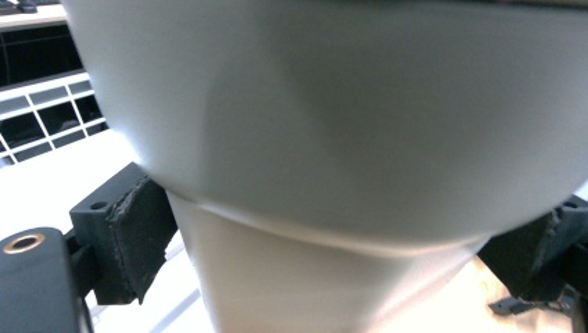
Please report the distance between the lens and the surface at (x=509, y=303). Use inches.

13.2 inches

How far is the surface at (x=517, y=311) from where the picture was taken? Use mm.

331 millimetres

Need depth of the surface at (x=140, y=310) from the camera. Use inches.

12.6 inches

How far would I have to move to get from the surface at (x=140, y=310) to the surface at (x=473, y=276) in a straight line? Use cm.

40.5 centimetres

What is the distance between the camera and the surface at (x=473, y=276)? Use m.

0.389 metres

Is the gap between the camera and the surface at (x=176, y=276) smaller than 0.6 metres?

Yes

